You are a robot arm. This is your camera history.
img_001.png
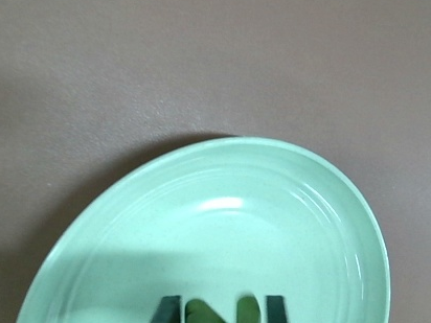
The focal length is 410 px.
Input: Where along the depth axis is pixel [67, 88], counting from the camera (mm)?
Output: The distance from the camera to pixel [67, 88] is 178 mm.
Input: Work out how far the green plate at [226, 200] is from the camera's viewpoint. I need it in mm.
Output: The camera sees the green plate at [226, 200] at a depth of 202 mm.
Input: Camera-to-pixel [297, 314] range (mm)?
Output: The depth of pixel [297, 314] is 228 mm.
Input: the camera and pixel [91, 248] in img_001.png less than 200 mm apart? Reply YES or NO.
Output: YES.
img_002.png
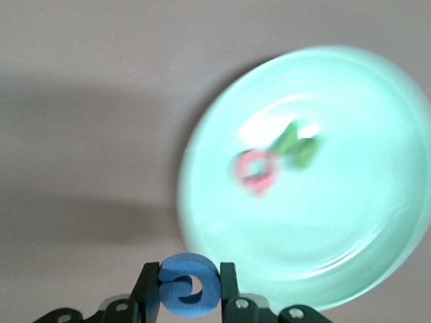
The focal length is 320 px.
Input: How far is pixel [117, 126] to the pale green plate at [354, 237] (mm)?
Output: The distance of pixel [117, 126] from the pale green plate at [354, 237] is about 210 mm.
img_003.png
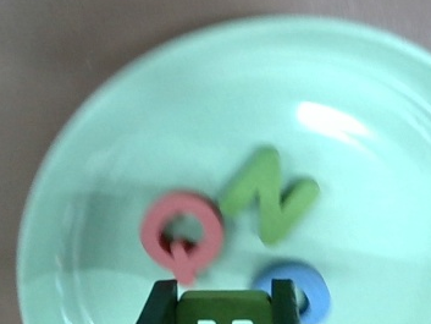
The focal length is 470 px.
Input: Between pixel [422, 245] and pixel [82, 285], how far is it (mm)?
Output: Between pixel [82, 285] and pixel [422, 245], the distance is 138 mm.
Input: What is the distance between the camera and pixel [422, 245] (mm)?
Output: Pixel [422, 245] has a depth from the camera of 190 mm.
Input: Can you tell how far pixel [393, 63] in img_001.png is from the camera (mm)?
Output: The z-distance from the camera to pixel [393, 63] in img_001.png is 250 mm.
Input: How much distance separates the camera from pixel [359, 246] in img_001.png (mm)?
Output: Pixel [359, 246] in img_001.png has a depth from the camera of 228 mm.
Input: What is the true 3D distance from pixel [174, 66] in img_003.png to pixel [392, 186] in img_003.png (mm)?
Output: The 3D distance between pixel [174, 66] in img_003.png and pixel [392, 186] in img_003.png comes to 97 mm.
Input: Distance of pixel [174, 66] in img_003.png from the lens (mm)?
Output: The range from the camera to pixel [174, 66] in img_003.png is 162 mm.
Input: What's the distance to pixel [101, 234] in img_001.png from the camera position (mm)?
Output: The estimated depth of pixel [101, 234] in img_001.png from the camera is 174 mm.
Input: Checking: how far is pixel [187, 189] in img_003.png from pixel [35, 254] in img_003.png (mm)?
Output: Between pixel [187, 189] in img_003.png and pixel [35, 254] in img_003.png, the distance is 60 mm.
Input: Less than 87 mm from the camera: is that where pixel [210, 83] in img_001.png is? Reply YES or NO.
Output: NO.
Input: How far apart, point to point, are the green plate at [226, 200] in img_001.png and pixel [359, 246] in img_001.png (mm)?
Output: The Euclidean distance from the green plate at [226, 200] in img_001.png to pixel [359, 246] in img_001.png measures 87 mm.
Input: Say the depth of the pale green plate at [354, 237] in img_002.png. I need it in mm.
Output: The pale green plate at [354, 237] in img_002.png lies at roughly 263 mm from the camera.
